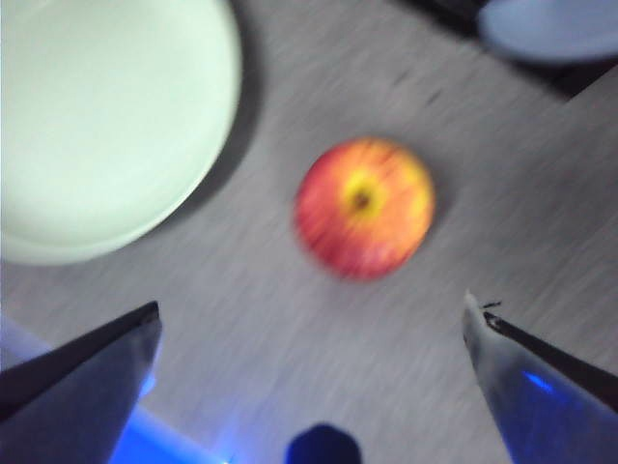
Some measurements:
<question>Which side, right or left, should the arm veer to avoid clipping the plate at pixel [121, 91]?</question>
<answer>right</answer>
<question>If the camera swivels sideways, in which direction, right or left, is the plate at pixel [121, 91] lost before it is ever centred?</question>
<answer>right</answer>
